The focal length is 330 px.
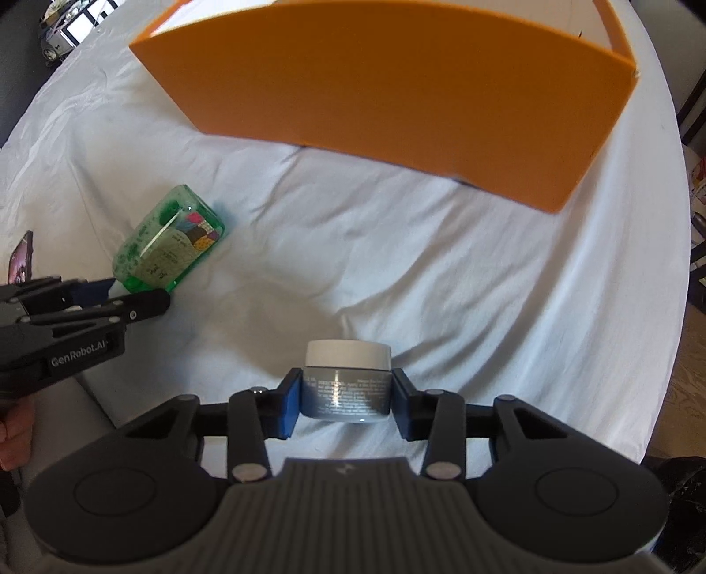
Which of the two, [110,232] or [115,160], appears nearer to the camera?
[110,232]

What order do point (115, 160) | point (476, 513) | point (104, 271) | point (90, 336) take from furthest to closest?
point (115, 160) → point (104, 271) → point (90, 336) → point (476, 513)

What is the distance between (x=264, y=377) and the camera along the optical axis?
0.182m

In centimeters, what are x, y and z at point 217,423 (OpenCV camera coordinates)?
(-3.8, 3.6, 8.4)

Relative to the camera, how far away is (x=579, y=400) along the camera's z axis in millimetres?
145

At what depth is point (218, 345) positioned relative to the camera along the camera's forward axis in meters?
0.194

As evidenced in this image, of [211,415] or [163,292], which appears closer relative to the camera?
[211,415]

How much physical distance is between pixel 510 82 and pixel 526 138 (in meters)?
0.032

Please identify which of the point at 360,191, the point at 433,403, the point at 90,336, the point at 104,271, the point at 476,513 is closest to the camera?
the point at 476,513

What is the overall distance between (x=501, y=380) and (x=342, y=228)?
0.124 meters

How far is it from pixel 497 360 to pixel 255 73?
0.207 meters

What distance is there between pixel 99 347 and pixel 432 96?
197 millimetres

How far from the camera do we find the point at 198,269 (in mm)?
211

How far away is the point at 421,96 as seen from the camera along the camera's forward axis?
129mm

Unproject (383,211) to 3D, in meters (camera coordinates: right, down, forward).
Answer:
(0.020, -0.051, 0.191)

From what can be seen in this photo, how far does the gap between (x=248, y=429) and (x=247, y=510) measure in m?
0.029

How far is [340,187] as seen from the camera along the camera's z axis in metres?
0.201

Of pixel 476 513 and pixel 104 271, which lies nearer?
pixel 476 513

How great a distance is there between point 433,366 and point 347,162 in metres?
0.138

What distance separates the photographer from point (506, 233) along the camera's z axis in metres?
0.173

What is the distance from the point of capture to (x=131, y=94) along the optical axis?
314 mm

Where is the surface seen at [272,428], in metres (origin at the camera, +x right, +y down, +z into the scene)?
(-0.024, 0.040, 0.095)

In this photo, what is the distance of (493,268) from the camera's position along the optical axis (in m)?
0.170
